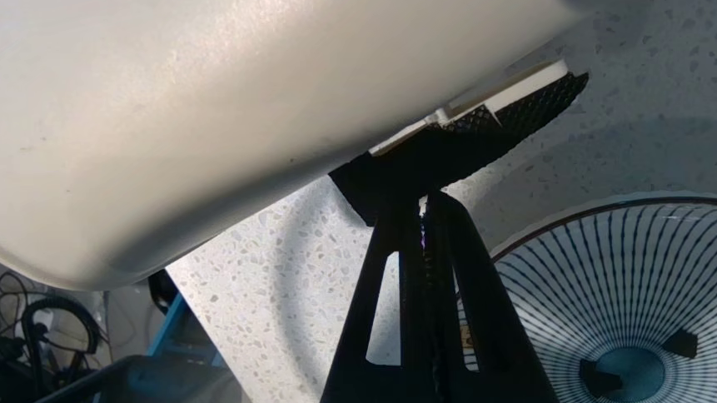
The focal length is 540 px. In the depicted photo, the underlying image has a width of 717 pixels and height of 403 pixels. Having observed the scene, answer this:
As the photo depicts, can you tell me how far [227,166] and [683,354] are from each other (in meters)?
0.232

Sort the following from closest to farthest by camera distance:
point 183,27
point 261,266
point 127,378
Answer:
point 183,27 → point 261,266 → point 127,378

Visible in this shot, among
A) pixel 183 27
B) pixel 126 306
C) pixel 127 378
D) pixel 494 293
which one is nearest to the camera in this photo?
pixel 183 27

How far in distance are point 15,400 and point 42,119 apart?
1.689 metres

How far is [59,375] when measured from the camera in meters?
1.449

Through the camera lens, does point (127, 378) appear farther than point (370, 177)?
Yes

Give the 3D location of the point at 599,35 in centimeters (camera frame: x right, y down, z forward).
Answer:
(8.9, -6.1, 20.1)

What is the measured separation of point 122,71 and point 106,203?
0.058ft

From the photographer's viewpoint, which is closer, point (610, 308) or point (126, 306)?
point (610, 308)

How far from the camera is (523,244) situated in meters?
0.208

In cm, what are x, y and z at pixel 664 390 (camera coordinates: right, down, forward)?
(13.7, 8.5, 23.3)

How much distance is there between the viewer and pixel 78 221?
71mm

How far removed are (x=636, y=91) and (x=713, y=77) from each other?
2.6 cm

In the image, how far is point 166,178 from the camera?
68mm

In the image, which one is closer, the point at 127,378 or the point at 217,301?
the point at 217,301

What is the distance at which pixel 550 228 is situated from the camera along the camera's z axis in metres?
0.199

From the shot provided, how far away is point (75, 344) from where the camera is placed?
4.638ft

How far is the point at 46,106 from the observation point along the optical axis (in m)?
0.065

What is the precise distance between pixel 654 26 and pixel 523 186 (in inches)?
2.94

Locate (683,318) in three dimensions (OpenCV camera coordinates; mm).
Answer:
(136, 49, 219)

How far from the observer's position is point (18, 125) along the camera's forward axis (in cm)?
6.6

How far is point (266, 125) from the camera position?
6.5 centimetres

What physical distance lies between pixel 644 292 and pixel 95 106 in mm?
218
